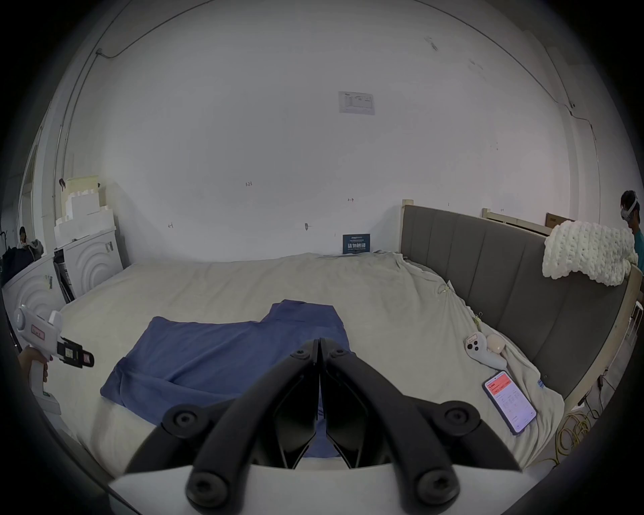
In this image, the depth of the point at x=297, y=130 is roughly 96 cm.
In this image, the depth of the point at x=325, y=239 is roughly 119 cm.
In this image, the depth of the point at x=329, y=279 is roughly 82 cm.
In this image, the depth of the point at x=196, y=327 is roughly 49 cm.
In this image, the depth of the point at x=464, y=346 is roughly 37 cm.
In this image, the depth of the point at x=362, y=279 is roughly 79 cm.
